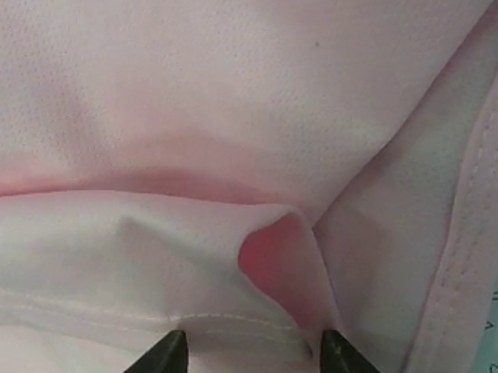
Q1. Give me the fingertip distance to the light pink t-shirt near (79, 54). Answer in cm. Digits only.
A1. 8.0

